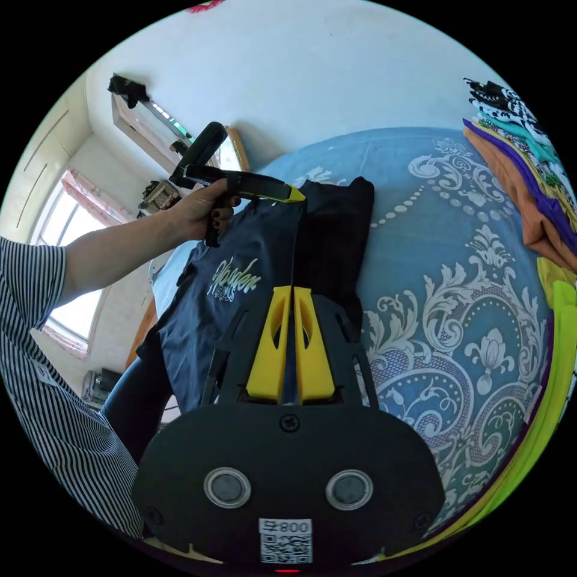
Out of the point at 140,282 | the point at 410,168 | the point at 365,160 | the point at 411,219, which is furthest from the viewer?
the point at 140,282

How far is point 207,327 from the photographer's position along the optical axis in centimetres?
36.1

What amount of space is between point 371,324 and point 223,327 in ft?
0.933

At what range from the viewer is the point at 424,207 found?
21.5cm

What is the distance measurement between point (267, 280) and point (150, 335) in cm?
55.5

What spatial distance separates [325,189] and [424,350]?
0.393 m

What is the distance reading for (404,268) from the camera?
0.198 m

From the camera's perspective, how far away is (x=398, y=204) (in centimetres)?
24.8

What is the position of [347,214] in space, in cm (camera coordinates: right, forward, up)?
(10.2, 27.5, 14.1)

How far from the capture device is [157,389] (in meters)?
0.409

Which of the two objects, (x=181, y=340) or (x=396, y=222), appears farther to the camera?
(x=181, y=340)

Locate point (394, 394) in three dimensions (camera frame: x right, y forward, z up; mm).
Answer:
(111, 141, -108)

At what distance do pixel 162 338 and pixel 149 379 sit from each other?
158 mm

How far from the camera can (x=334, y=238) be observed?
0.267 metres

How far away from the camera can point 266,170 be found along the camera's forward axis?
2.557ft

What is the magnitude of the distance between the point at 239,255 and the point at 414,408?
1.598 feet

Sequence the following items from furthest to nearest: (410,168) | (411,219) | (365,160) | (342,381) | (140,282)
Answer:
1. (140,282)
2. (365,160)
3. (410,168)
4. (411,219)
5. (342,381)

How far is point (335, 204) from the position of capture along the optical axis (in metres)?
0.305

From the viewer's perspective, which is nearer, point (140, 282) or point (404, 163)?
point (404, 163)

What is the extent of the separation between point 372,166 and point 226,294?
0.506m

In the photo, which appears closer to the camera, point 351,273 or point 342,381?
point 342,381

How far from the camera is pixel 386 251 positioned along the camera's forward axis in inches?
8.84

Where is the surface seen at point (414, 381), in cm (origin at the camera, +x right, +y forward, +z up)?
(13.1, 13.6, -9.3)
